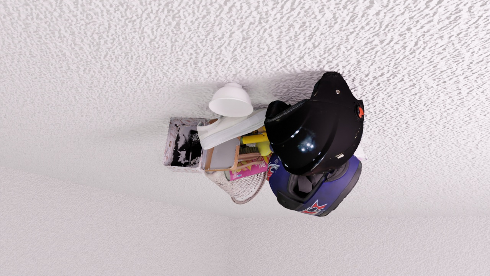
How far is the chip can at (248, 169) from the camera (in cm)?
132.5
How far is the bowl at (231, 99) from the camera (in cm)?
93.2
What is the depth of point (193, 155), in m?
1.109
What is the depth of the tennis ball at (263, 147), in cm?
130.4
